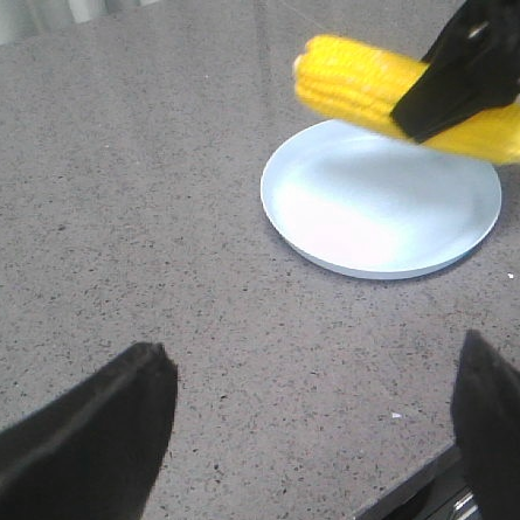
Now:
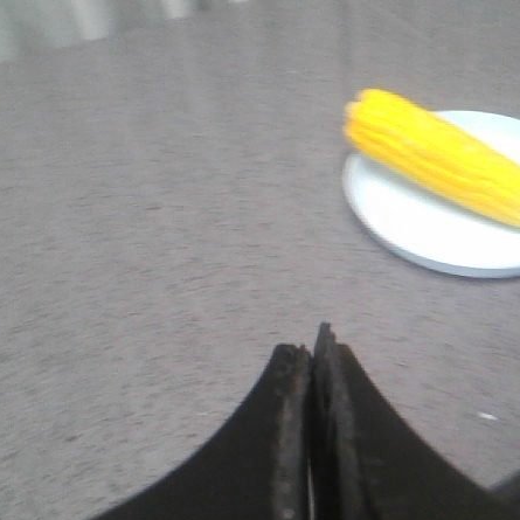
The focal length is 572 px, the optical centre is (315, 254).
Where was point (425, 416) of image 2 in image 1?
[338, 422]
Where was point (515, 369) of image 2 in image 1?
[422, 368]
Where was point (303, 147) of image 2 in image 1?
[216, 155]
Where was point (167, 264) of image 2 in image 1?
[78, 286]
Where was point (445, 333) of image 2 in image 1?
[357, 337]
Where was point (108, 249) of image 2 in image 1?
[14, 274]
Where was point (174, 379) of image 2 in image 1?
hidden
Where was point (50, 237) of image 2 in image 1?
out of view
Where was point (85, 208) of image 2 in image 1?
out of view
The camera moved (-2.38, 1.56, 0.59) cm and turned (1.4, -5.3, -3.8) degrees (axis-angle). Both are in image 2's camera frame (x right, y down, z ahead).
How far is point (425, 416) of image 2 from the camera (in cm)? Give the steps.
Same point in image 1: (338, 422)
Lens distortion: small
With the camera's turn undone = (338, 422) rotated by (-1.4, 5.3, 3.8) degrees = (380, 442)
Parallax in x = 380 - 425 = -45 px
Pixels from centre = 380 - 315 = 65 px
Depth = (focal length * move right - pixels from centre * move ahead) / parallax = (572 * (-2.38) - 65 * 0.59) / (-45) = (-1361.36 - 38.35) / (-45) = -1399.71 / (-45) = 31.1 cm
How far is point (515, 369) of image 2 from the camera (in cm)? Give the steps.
Same point in image 1: (422, 368)
Lens distortion: small
With the camera's turn undone = (422, 368) rotated by (-1.4, 5.3, 3.8) degrees = (470, 394)
Parallax in x = 470 - 515 = -45 px
Pixels from centre = 470 - 315 = 155 px
Depth = (focal length * move right - pixels from centre * move ahead) / parallax = (572 * (-2.38) - 155 * 0.59) / (-45) = (-1361.36 - 91.45) / (-45) = -1452.81 / (-45) = 32.3 cm
